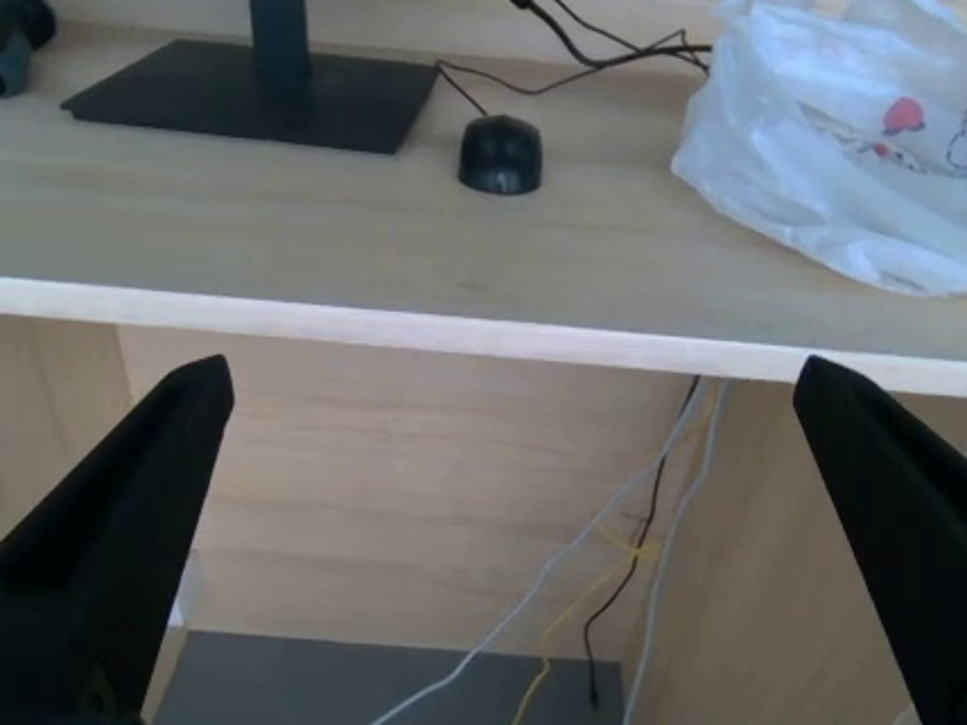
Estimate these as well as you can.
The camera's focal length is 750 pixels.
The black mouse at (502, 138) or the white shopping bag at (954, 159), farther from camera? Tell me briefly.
It would be the white shopping bag.
